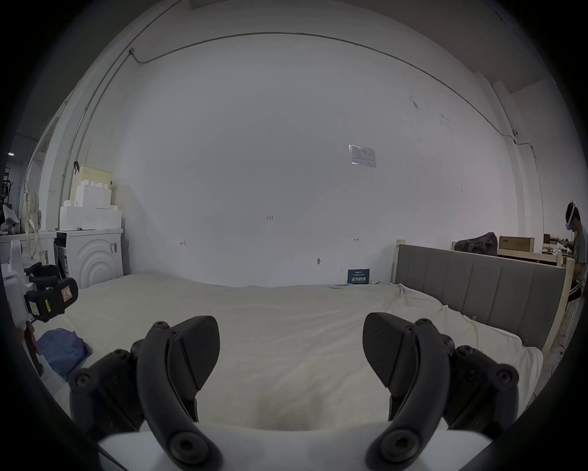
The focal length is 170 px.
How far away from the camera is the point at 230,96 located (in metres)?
1.066

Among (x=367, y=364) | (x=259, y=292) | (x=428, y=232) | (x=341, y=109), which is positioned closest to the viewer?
(x=367, y=364)

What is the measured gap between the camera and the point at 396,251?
1.155 metres

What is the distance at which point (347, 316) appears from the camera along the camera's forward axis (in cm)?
68.5

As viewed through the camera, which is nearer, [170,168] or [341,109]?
[170,168]

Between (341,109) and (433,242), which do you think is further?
(433,242)

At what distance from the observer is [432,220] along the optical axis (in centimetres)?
125.3

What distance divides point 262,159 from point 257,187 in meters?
0.202

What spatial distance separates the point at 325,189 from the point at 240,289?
86.8cm

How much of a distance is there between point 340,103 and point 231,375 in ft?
5.753

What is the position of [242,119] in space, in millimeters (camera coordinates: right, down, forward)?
(-387, -874, 1090)

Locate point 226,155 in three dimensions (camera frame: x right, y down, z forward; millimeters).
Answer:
(-479, -574, 1096)

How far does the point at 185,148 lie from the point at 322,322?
1.452 m

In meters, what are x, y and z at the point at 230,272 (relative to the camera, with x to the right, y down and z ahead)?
(-0.441, 0.249, 1.133)

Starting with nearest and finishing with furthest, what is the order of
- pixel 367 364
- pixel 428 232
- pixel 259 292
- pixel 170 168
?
pixel 367 364
pixel 259 292
pixel 170 168
pixel 428 232

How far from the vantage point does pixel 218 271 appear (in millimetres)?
1127

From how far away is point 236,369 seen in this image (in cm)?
36.4

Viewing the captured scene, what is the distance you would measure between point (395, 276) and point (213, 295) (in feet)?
3.993

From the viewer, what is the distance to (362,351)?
45.1cm

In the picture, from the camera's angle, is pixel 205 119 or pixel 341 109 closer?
pixel 205 119

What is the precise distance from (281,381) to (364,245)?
1.066m

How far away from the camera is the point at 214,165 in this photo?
3.582 ft

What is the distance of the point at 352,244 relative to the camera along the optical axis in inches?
47.12
